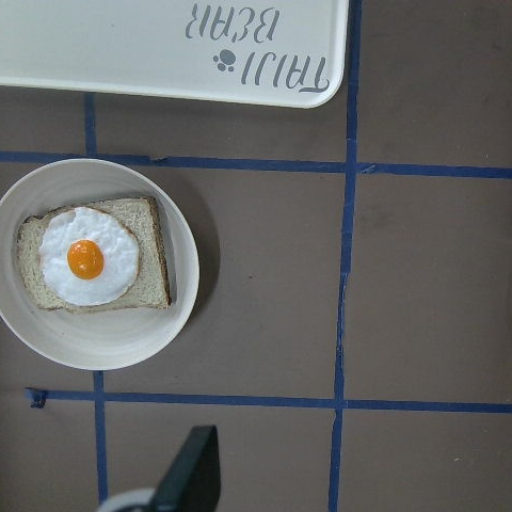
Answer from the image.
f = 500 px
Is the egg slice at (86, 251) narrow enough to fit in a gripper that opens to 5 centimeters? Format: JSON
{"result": false}
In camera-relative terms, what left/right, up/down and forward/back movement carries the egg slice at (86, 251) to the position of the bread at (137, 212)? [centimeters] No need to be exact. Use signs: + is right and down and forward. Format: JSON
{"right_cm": 4, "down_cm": -4, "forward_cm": 1}
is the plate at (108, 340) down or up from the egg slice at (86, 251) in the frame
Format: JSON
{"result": "down"}
